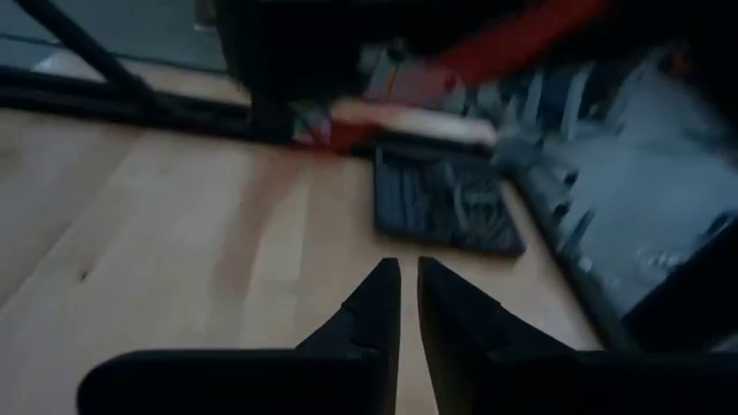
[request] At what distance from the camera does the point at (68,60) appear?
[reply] 21.8 inches
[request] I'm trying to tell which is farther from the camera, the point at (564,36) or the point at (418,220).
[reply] The point at (418,220)
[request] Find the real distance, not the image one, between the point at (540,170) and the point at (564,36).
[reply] 89.7 inches
